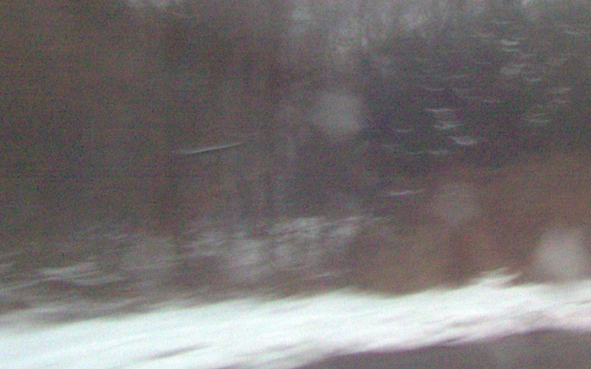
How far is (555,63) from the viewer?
32.5 ft

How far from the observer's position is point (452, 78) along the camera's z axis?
35.7 ft

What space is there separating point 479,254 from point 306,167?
18.4 ft

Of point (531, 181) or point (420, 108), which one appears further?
point (420, 108)

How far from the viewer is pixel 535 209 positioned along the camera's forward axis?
7.95 m

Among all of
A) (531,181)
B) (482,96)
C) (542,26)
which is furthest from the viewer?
(542,26)

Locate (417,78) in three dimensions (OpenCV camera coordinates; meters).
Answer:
(2.17, -1.79, 11.67)

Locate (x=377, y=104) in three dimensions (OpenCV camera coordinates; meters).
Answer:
(1.37, -1.26, 10.88)

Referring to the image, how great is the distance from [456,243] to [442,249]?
0.73 feet

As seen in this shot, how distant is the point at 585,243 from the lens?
8219 millimetres

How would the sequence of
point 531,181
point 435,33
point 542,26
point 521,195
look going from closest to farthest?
point 521,195 < point 531,181 < point 542,26 < point 435,33

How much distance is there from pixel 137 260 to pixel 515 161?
15.7 feet

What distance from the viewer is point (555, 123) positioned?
10.9 meters

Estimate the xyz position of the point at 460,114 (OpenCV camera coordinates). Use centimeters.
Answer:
(269, -107, 1064)

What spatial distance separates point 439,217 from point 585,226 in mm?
1791

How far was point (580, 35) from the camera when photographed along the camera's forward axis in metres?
11.1

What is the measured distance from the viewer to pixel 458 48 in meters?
11.1

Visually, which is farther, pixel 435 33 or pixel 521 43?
pixel 435 33

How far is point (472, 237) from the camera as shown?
7.64 metres

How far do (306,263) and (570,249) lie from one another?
656cm

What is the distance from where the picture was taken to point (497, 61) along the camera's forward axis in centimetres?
1049

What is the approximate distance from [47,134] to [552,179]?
248 inches

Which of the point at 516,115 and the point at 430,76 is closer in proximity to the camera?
the point at 516,115
